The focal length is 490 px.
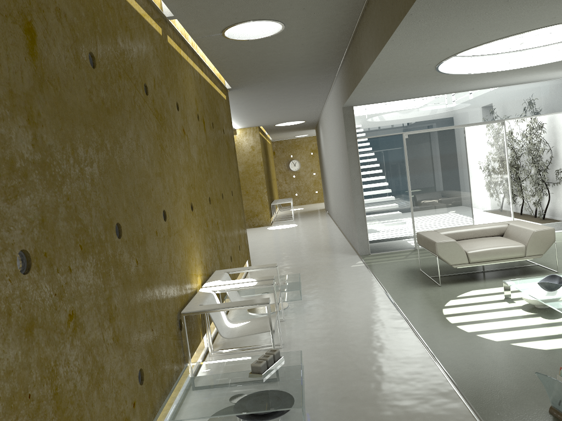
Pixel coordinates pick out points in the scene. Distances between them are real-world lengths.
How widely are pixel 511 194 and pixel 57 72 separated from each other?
8.16 metres

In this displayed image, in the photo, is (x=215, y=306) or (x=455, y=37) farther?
(x=455, y=37)

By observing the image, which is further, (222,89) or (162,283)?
(222,89)

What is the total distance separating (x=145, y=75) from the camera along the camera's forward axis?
3.82m

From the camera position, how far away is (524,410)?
305 centimetres

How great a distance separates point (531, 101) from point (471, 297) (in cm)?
479

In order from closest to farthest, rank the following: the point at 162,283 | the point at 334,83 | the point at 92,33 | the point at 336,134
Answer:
the point at 92,33, the point at 162,283, the point at 334,83, the point at 336,134

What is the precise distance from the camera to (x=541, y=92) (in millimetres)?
8563

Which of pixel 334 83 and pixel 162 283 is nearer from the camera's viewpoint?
pixel 162 283

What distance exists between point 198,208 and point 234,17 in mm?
1995

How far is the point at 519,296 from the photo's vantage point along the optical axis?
532 cm

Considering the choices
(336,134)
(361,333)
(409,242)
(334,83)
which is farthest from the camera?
(336,134)

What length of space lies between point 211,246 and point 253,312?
1.05 meters

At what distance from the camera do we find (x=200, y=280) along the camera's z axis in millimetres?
4854

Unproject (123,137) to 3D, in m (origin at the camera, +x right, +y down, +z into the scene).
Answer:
(-1.02, -0.48, 3.16)

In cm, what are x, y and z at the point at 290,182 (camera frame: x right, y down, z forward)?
(44, -139, 2391)

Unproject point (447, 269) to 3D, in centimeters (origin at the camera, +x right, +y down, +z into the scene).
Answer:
(238, 85, 696)

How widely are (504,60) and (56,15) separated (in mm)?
6133

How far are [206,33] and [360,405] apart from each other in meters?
4.11

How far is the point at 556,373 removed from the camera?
3487 mm

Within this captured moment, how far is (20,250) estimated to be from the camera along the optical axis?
1.87 m

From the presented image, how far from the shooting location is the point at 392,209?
882cm

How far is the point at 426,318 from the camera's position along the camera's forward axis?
4996 mm
